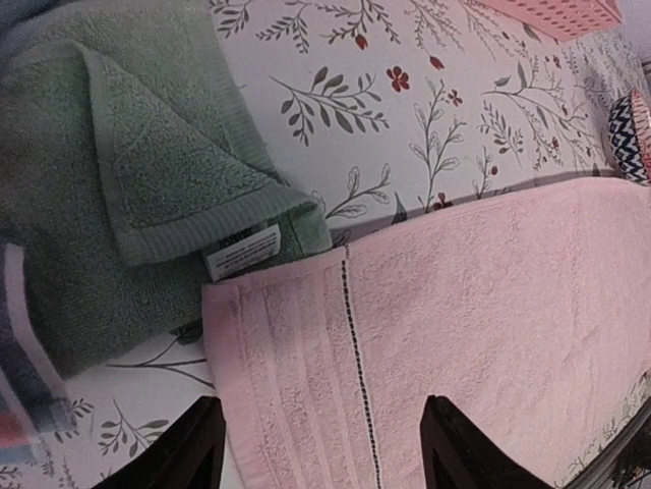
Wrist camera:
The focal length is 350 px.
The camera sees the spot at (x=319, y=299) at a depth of 16.2 centimetres.
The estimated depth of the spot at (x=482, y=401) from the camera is 20.2 centimetres.
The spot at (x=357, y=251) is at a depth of 17.1 centimetres.
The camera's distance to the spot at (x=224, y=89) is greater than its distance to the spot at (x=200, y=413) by 6.6 centimetres.
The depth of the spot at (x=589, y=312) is 26.5 centimetres.
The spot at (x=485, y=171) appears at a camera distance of 21.0 centimetres.
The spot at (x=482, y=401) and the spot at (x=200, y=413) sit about 19.8 centimetres from each other.
